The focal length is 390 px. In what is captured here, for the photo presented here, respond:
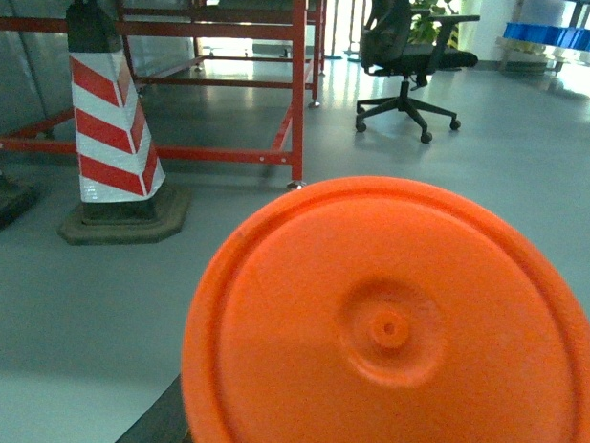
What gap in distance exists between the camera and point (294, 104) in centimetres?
134.7

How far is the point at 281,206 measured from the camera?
74mm

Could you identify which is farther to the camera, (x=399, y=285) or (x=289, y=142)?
(x=289, y=142)

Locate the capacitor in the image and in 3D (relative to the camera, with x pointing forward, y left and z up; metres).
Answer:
(388, 325), at (0.069, -0.017, -0.019)

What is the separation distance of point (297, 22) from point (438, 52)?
0.99 m

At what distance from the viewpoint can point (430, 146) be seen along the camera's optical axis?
1988 mm

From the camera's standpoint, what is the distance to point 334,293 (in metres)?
0.07

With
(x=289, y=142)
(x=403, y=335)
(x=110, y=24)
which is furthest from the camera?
(x=289, y=142)

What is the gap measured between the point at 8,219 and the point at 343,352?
1537 millimetres

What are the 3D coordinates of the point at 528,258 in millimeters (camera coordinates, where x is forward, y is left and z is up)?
(68, -42, -7)

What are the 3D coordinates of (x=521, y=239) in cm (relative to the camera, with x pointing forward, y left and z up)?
(7.0, -4.2, -0.3)

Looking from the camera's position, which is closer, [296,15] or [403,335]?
[403,335]

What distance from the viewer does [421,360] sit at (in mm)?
68

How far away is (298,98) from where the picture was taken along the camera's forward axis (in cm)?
132.7

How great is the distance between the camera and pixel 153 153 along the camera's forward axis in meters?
1.26

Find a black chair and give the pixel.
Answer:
(408, 48)

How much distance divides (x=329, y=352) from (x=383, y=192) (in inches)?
1.24

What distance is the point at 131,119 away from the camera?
1113 mm
